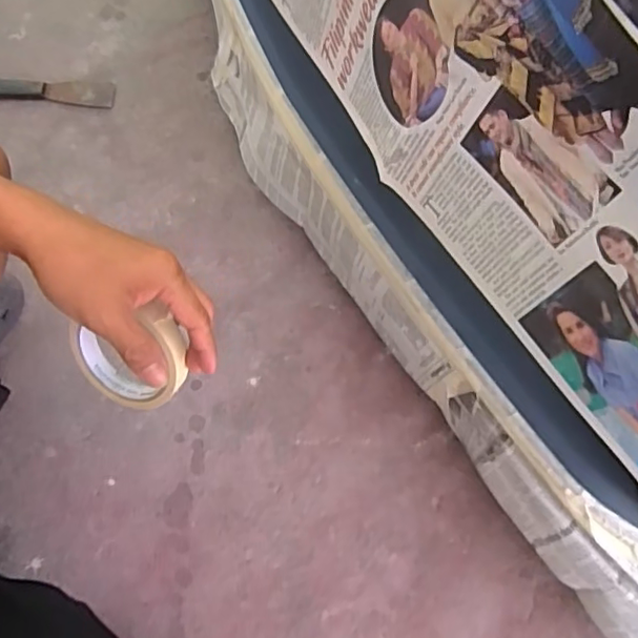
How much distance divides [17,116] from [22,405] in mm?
438

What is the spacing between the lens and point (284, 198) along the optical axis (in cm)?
75.2

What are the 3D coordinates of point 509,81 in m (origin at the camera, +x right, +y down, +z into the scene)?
(0.101, -0.127, 0.309)

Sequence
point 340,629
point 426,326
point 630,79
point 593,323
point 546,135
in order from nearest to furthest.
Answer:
1. point 630,79
2. point 546,135
3. point 593,323
4. point 426,326
5. point 340,629

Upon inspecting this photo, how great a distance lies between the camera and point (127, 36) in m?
0.90

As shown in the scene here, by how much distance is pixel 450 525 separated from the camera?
0.71m

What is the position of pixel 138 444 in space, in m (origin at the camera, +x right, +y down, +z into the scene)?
(-0.216, 0.146, 0.714)

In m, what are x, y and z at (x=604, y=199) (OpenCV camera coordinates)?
(0.143, -0.061, 0.300)

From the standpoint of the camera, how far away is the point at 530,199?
0.34 metres

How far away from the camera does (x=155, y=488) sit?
2.302 feet

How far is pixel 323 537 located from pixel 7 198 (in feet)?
1.68

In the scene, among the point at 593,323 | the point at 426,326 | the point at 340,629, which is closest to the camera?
the point at 593,323

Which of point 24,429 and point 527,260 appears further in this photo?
point 24,429

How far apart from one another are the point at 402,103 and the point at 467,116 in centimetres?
5.6

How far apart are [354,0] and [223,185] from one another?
0.48 meters

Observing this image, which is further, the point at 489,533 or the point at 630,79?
the point at 489,533

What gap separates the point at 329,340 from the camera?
77.4 centimetres

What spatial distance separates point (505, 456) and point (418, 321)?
0.493ft

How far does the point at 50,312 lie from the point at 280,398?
316mm

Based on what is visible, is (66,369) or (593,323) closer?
(593,323)

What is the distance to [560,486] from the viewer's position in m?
0.54

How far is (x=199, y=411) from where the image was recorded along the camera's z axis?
2.396 feet

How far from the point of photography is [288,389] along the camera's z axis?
748 millimetres
